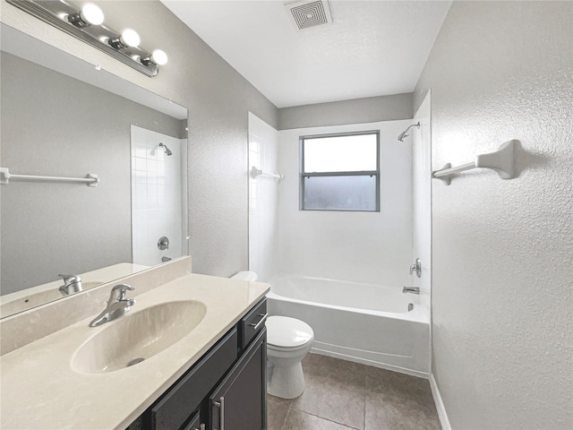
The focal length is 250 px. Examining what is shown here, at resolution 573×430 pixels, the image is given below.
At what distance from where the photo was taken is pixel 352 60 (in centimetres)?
205

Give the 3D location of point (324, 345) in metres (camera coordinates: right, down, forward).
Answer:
(0.34, 1.16, 2.23)

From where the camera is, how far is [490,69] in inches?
38.3

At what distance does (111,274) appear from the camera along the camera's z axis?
1.16 meters

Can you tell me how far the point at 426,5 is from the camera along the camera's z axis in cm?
146

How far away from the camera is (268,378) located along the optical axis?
1.86 metres

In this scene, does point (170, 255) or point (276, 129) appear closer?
point (170, 255)

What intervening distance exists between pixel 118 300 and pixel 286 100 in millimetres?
2665

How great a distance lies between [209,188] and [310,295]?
190cm

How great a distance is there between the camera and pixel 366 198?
119 inches

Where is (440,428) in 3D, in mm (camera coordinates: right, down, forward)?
(932, 1297, 1522)

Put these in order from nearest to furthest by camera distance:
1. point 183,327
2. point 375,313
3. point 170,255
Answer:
point 183,327 < point 170,255 < point 375,313

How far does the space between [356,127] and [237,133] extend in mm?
1451

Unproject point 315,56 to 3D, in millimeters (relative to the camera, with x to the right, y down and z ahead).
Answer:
(231, -1256, 1992)

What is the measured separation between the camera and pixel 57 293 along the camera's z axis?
96 cm

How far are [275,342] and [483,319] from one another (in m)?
1.19

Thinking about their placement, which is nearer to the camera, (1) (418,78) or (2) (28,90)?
(2) (28,90)

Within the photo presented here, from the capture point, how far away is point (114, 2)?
117cm

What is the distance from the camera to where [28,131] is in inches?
34.5

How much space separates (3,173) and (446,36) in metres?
2.24

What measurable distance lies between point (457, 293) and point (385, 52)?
1793mm

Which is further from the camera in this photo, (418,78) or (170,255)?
(418,78)

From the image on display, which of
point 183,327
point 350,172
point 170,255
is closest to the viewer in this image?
point 183,327
